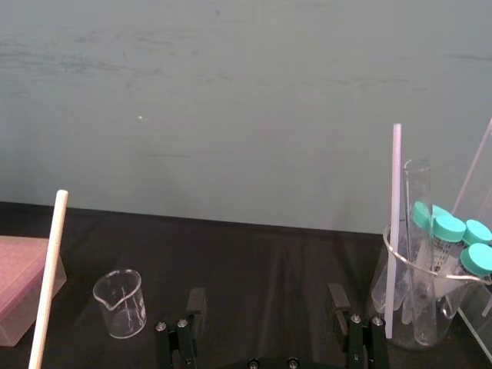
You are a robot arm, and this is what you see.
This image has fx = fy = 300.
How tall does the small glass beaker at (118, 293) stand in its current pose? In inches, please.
2 inches.
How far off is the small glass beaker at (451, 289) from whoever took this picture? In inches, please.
9 inches.
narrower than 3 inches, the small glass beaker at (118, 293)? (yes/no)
Yes.
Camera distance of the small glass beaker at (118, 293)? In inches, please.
11 inches.
